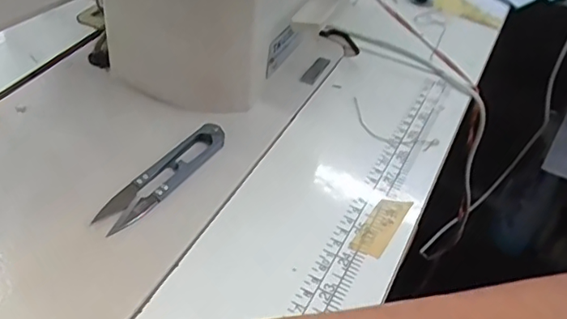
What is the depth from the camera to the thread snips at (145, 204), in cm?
34.8
